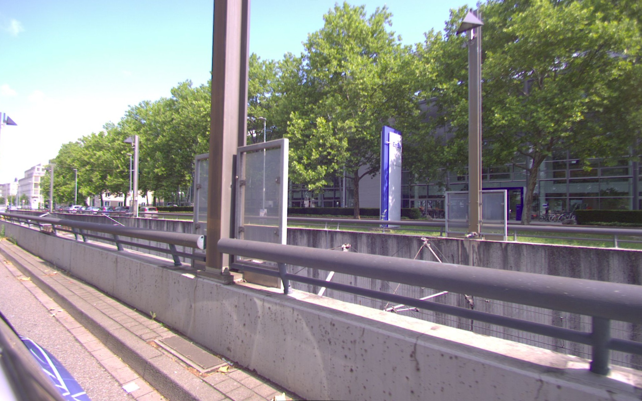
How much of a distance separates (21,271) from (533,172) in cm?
4370

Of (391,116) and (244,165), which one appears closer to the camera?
(391,116)

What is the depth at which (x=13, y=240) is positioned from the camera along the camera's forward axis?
1184 cm

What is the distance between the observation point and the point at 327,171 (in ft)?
8.38

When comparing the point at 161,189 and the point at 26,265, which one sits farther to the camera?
the point at 161,189

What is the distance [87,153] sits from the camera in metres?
71.8

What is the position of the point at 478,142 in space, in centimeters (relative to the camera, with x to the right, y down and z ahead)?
(938, -321, 1928)

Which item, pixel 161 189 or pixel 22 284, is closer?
pixel 22 284

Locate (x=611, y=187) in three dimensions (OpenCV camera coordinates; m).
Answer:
(29.45, -1.09, 33.26)

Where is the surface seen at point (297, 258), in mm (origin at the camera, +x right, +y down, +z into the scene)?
(-753, 2278, 13326)

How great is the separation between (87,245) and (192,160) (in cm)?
4696

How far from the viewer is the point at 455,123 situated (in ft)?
69.4

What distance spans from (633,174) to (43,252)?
146 ft

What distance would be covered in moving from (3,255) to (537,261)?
14204 mm

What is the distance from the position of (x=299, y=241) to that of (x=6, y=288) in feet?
28.8

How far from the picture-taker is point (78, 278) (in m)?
5.98

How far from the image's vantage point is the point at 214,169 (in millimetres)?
33503

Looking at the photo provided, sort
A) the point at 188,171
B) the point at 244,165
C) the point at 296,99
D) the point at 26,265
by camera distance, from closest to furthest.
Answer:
the point at 296,99
the point at 26,265
the point at 244,165
the point at 188,171

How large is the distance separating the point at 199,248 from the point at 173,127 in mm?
31988

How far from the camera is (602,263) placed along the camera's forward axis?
283 inches

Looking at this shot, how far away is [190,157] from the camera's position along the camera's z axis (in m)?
43.7

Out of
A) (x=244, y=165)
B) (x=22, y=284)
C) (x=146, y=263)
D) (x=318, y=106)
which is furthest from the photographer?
(x=244, y=165)

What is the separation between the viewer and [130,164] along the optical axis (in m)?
52.7
